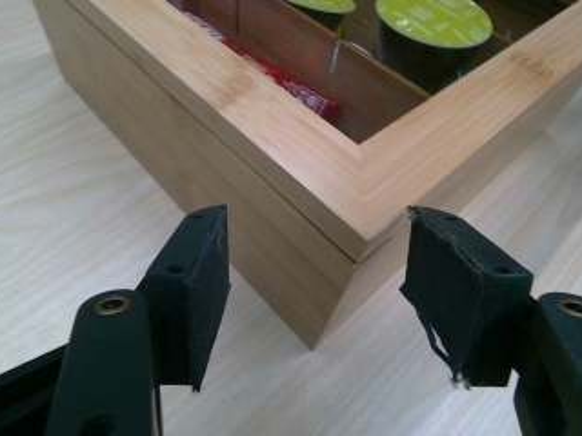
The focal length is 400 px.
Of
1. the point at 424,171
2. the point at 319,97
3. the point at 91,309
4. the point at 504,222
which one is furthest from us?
the point at 504,222

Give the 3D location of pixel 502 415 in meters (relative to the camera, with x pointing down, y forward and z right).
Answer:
(0.080, 0.160, 0.086)

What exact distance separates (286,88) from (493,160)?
0.335ft

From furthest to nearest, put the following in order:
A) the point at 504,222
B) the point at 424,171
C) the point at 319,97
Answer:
1. the point at 504,222
2. the point at 319,97
3. the point at 424,171

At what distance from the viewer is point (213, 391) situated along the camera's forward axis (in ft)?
0.506

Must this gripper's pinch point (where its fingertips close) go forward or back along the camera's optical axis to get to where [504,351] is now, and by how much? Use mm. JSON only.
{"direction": "back", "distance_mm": 39}

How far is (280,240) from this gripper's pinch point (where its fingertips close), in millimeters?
24

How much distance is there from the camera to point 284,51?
200 millimetres

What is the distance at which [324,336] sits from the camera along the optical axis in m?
0.159

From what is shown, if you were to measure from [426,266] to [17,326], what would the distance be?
163 millimetres

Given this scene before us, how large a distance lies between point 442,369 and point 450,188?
0.089 metres

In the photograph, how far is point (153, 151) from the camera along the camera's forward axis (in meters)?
0.186

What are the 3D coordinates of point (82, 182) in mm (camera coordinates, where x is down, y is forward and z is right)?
(-19, 206, -109)

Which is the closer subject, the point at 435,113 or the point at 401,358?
the point at 435,113

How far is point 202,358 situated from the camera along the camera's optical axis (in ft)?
0.257

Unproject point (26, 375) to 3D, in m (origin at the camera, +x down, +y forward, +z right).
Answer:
(0.025, 0.062, -0.042)

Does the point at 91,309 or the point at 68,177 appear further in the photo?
the point at 68,177

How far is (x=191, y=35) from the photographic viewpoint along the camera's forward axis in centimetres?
14.2

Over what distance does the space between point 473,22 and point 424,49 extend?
31 mm

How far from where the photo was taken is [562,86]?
0.168 m

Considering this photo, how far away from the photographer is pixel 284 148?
4.48 inches

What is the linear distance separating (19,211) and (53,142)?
0.159 ft

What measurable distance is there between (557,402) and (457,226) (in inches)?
1.49

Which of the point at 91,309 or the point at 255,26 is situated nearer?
the point at 91,309

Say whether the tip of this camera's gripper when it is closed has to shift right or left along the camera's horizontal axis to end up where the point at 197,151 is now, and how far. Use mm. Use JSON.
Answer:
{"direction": "left", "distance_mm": 44}

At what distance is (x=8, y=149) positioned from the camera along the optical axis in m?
0.213

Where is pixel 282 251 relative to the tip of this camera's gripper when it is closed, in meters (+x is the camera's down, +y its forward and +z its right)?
(0.004, 0.023, -0.011)
